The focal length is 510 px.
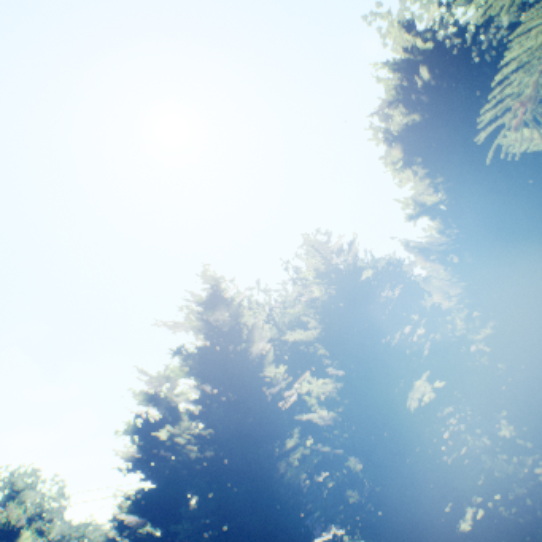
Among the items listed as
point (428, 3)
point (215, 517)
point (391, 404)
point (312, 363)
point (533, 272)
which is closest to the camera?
point (533, 272)

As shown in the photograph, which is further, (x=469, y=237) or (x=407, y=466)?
(x=407, y=466)

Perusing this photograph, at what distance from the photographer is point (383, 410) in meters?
12.4

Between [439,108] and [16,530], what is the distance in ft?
174

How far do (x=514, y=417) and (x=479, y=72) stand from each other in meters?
8.07

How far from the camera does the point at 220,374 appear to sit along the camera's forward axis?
16907 millimetres

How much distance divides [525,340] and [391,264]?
1093 inches

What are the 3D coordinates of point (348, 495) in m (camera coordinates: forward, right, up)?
(12.95, 2.06, -5.75)

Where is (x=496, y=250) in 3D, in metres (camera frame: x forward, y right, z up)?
(9.75, 4.63, 0.42)

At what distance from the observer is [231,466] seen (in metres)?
15.5

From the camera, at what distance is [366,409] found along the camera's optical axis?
1234cm

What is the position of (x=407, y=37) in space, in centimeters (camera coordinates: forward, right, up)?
(1324, 372, 632)

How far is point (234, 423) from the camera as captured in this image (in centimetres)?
1579

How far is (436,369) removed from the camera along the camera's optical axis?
10.3 meters

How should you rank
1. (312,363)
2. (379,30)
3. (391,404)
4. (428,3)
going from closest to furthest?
(391,404)
(428,3)
(379,30)
(312,363)

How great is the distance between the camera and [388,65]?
13538 mm

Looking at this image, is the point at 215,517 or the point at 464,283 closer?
the point at 464,283

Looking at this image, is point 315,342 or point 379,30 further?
point 379,30

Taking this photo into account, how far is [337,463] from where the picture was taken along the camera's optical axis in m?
31.6

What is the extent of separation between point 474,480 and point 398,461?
226 centimetres

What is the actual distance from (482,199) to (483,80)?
12.0 feet

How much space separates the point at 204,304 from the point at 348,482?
8714 millimetres

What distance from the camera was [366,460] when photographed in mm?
12767
